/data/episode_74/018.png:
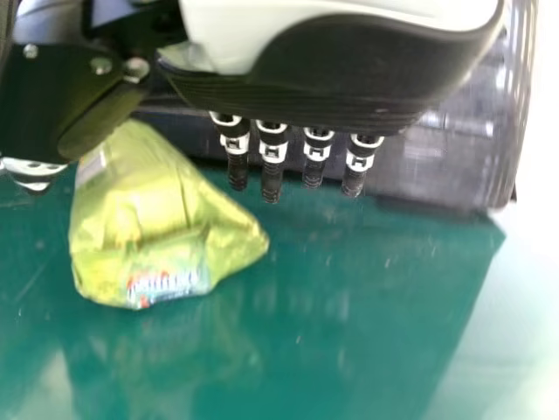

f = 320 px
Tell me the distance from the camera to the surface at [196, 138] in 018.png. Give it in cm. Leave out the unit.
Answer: 25.2
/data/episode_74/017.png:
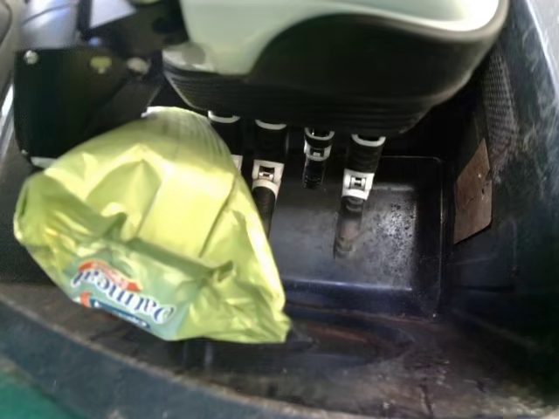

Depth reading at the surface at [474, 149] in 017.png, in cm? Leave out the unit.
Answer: 20.1
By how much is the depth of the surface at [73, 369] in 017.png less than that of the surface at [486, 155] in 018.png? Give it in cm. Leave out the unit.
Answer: 6.9
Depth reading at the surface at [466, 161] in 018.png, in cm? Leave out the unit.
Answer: 17.5
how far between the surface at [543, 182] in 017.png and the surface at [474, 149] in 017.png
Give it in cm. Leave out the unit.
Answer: 11.1
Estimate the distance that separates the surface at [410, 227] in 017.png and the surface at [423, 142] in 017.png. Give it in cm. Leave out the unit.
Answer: 10.1
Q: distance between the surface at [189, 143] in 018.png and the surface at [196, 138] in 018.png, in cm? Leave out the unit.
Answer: 0.8
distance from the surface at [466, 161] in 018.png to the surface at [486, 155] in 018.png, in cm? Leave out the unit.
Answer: 1.3
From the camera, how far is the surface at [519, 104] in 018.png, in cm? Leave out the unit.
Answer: 15.7
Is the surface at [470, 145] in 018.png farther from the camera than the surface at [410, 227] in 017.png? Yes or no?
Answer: No
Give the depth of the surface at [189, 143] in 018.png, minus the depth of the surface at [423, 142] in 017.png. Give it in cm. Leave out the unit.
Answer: -7.0
